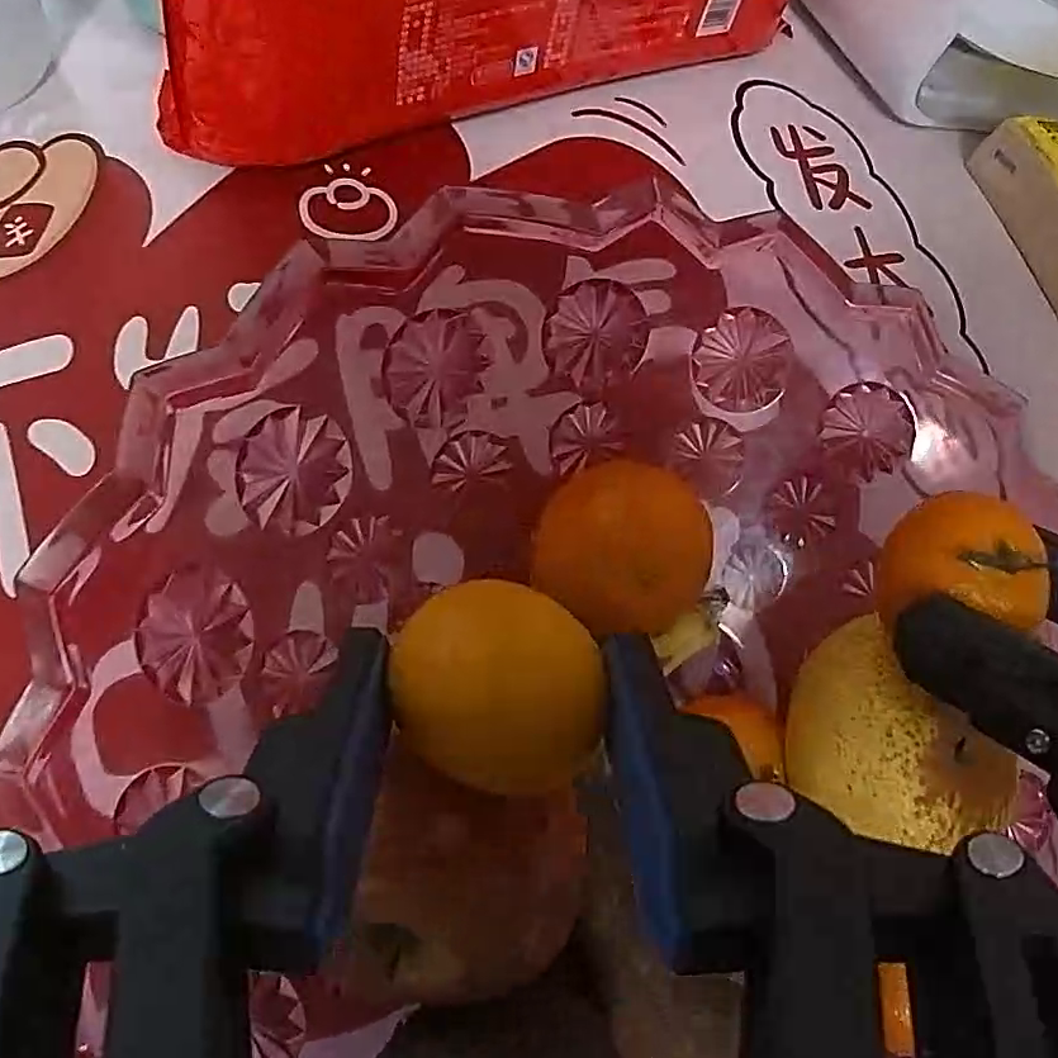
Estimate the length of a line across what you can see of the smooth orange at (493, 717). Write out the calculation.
True span ≈ 3.2 cm
Edges: (486, 794), (506, 582)
Span in pixels = √((506 - 486)² + (794 - 582)²) = 213 px
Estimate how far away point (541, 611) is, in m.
0.113
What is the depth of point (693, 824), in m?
0.075
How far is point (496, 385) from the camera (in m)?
0.194
